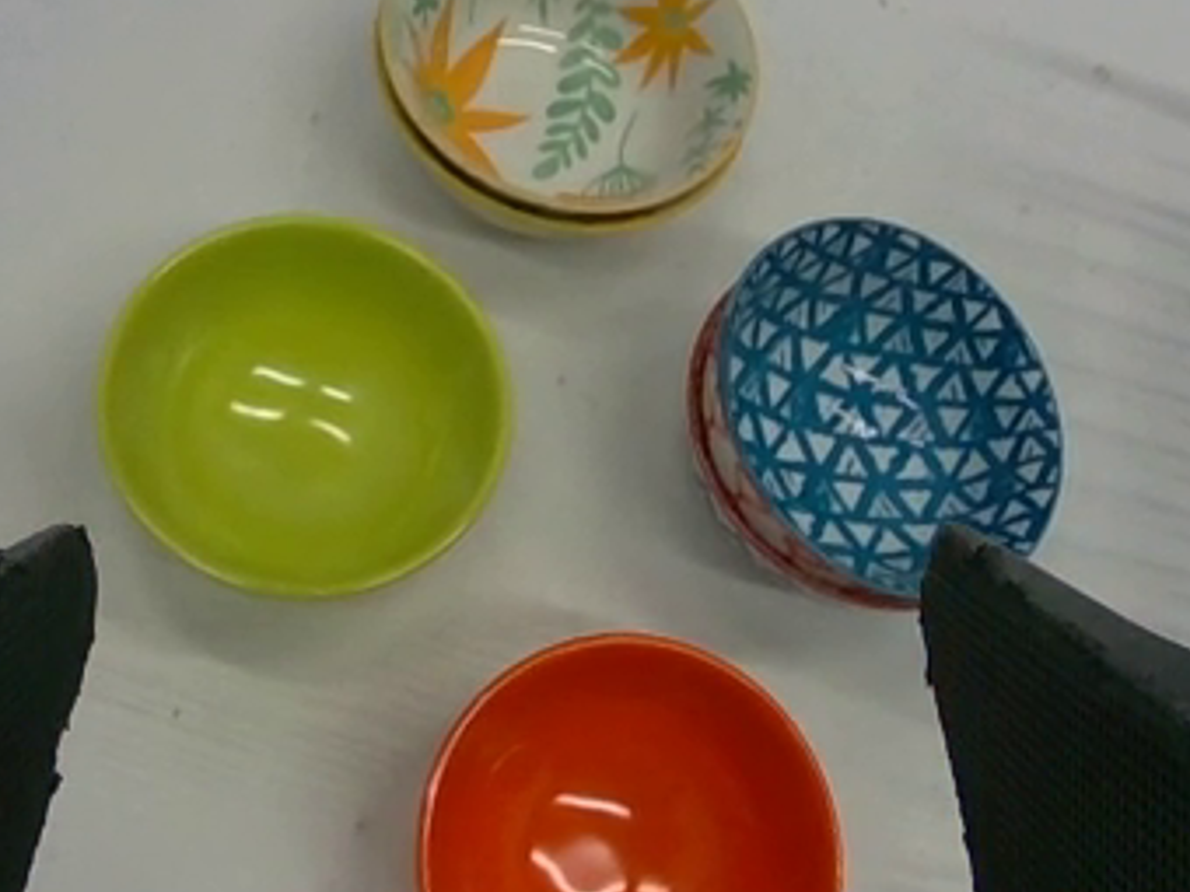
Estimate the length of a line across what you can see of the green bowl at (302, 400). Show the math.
Real span ≈ 11.0 cm
Opposite edges: (99, 405), (509, 405)
Apparent span = 509 - 99 = 410 px
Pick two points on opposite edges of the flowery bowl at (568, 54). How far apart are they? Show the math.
Real span ≈ 12.3 cm
Opposite edges: (376, 57), (757, 57)
Apparent span = 757 - 376 = 381 px
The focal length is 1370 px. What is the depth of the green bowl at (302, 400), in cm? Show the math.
Depth = focal length × real span / apparent span = 1370 × 11.0 / 410 = 36.8 cm
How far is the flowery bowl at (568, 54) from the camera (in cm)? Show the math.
Depth = focal length × real span / apparent span = 1370 × 12.3 / 381 = 44.2 cm
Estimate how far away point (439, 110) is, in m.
0.448
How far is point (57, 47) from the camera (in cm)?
45.4
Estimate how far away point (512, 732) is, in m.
0.367
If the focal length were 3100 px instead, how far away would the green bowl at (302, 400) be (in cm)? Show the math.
Depth = focal length × real span / apparent span = 3100 × 11.0 / 410 = 83.2 cm
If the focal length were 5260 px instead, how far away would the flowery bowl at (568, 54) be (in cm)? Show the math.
Depth = focal length × real span / apparent span = 5260 × 12.3 / 381 = 169.8 cm
